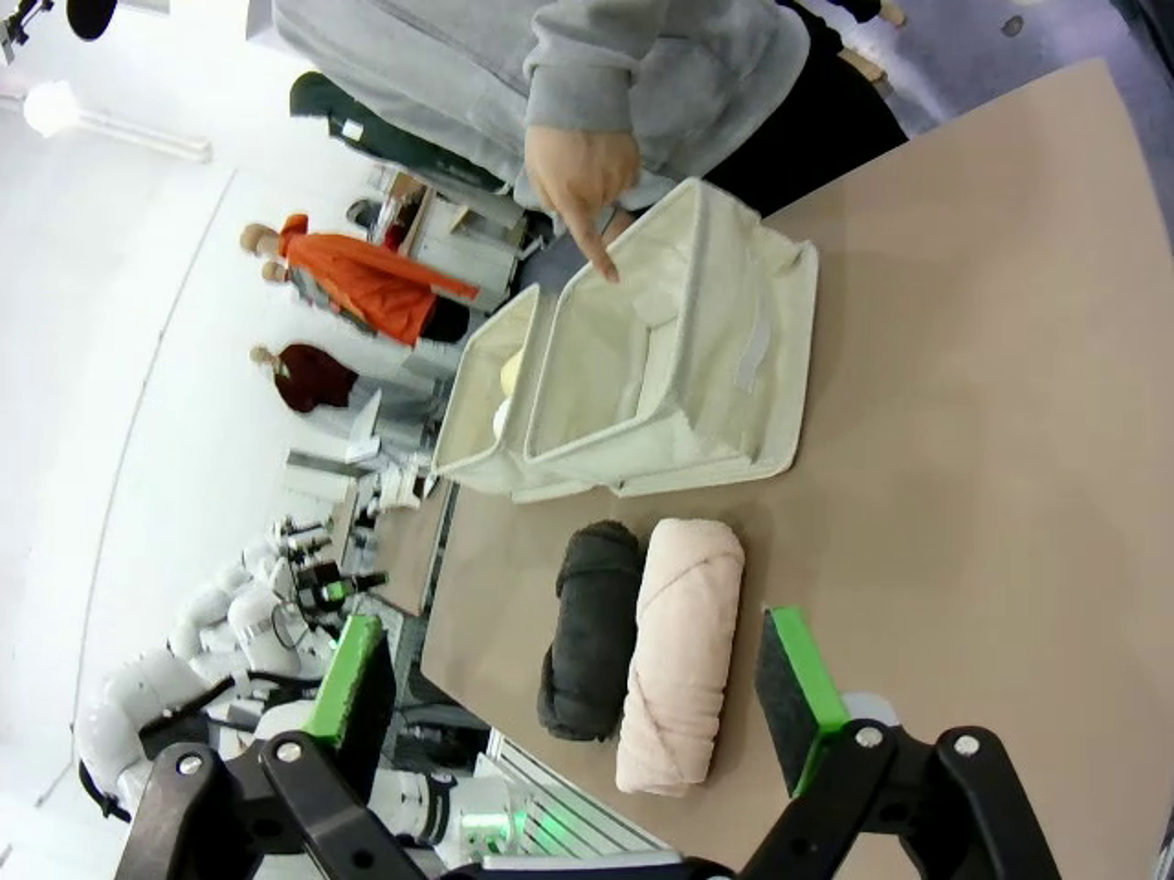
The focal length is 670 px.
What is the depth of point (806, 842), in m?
0.07
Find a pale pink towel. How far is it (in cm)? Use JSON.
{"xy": [686, 609], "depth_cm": 48.0}
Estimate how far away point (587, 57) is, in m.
0.44
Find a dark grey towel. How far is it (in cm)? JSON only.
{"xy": [584, 668], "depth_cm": 58.1}
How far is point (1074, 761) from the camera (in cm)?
24.6
